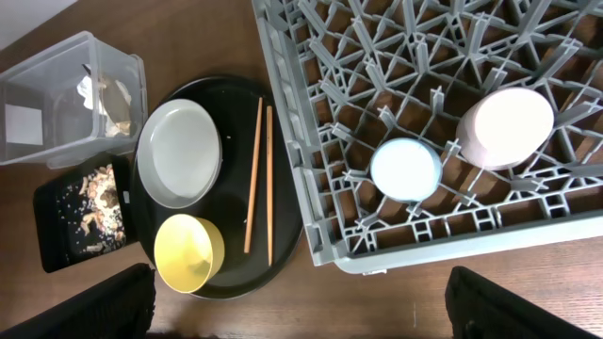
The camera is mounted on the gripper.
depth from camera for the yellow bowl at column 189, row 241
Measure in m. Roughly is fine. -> About 0.51 meters
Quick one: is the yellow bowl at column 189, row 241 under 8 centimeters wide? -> No
